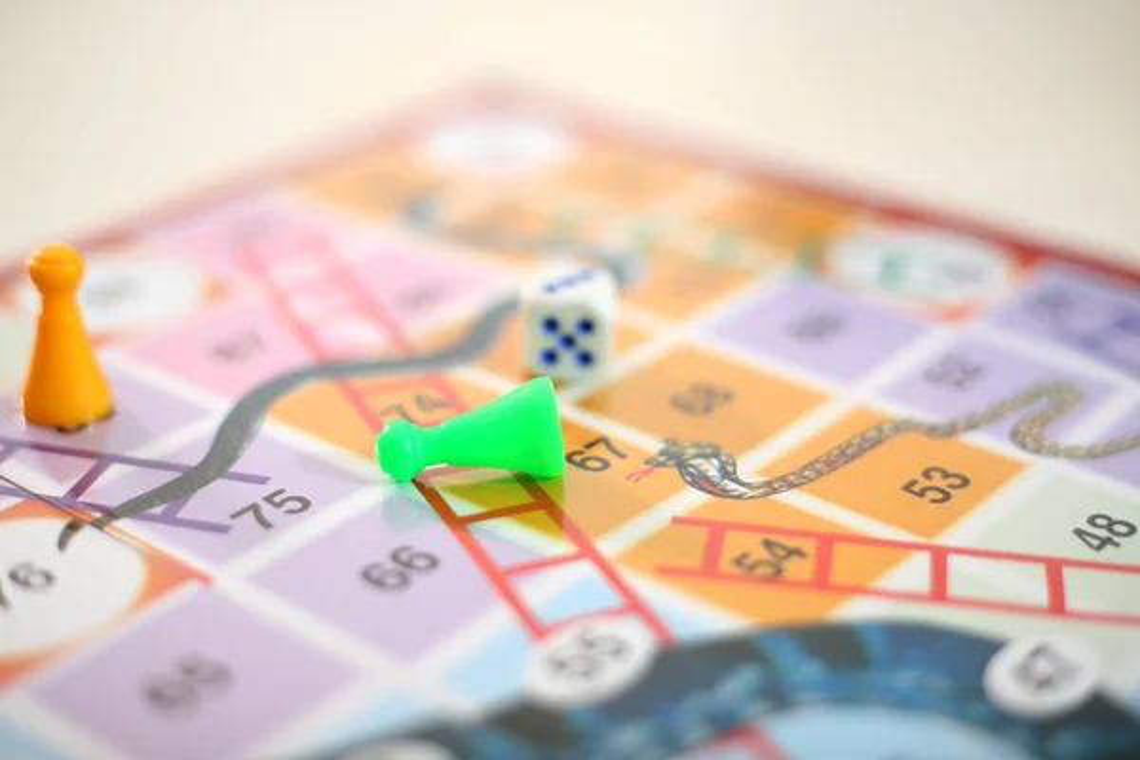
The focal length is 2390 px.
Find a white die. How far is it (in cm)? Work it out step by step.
Pixel: (569, 322)
Endpoints: (553, 377), (586, 266)
Size in the image = sqrt((586 - 553)^2 + (377 - 266)^2) = 116 px
Real size ≈ 1.6 cm
Depth = focal length * real size / size in the image = 2390 * 1.6 / 116 = 33.0 cm
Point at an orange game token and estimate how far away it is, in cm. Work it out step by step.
Pixel: (63, 348)
Endpoints: (54, 246), (69, 428)
Size in the image = sqrt((69 - 54)^2 + (428 - 246)^2) = 183 px
Real size ≈ 2.5 cm
Depth = focal length * real size / size in the image = 2390 * 2.5 / 183 = 32.7 cm
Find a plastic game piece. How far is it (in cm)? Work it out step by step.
Pixel: (483, 437)
Endpoints: (377, 455), (561, 424)
Size in the image = sqrt((561 - 377)^2 + (455 - 424)^2) = 187 px
Real size ≈ 2.4 cm
Depth = focal length * real size / size in the image = 2390 * 2.4 / 187 = 30.7 cm
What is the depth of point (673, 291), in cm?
36.3
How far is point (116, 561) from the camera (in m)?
0.298
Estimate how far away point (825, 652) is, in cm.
28.5
